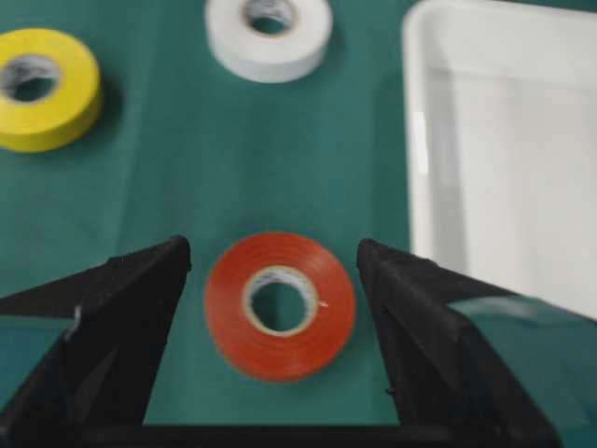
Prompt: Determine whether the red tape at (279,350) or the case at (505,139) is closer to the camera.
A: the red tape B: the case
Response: A

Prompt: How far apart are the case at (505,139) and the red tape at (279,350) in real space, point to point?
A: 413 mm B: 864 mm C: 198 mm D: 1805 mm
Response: C

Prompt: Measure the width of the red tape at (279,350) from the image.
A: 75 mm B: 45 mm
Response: A

